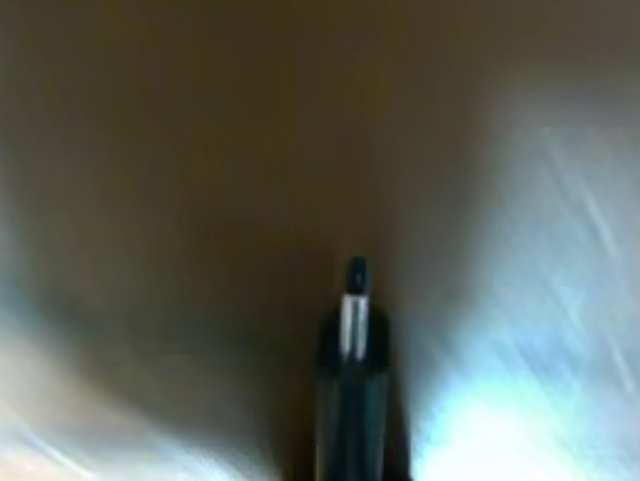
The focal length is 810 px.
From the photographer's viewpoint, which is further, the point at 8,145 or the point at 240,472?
the point at 240,472

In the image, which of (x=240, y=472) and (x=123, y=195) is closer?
(x=123, y=195)

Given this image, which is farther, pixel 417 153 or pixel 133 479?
pixel 133 479

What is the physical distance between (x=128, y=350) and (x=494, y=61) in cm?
4.6

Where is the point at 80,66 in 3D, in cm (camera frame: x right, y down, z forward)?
(-2.0, -1.4, 6.7)

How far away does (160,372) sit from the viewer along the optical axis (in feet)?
0.281

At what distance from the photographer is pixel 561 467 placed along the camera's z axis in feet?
0.307

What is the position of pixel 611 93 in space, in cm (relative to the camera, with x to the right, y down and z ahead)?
(2.5, -1.2, 6.8)

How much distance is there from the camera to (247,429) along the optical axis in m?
0.090

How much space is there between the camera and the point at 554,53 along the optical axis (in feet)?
0.219

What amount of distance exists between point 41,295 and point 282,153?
0.095 feet

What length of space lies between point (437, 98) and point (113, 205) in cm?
3.1

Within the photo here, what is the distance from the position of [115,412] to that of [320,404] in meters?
0.023

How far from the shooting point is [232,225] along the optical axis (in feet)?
0.249

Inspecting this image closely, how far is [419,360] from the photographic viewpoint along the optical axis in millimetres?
85

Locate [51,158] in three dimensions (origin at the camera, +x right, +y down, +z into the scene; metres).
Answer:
(-0.024, -0.007, 0.072)

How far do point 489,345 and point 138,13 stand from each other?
0.047 metres

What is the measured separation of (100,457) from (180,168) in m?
0.039

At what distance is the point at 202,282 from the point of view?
0.079 m

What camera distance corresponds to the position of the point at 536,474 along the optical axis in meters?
0.094

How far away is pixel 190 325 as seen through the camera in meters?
0.082
